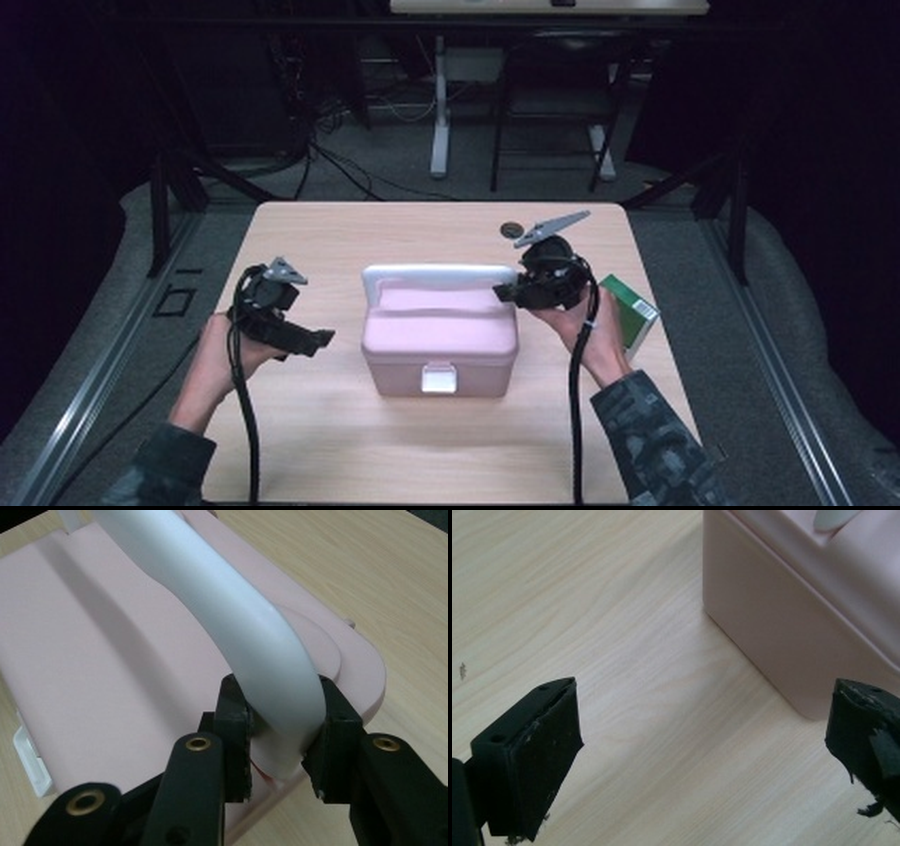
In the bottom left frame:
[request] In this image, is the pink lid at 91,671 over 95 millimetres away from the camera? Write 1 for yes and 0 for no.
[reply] 1
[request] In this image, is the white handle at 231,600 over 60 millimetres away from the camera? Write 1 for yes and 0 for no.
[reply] 1
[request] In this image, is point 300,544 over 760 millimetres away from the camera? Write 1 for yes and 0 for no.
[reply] 0
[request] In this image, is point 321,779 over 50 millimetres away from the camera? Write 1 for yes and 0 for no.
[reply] 1
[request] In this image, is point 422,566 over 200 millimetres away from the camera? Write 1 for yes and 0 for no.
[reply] 1
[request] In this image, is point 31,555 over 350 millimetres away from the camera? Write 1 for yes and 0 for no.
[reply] 0
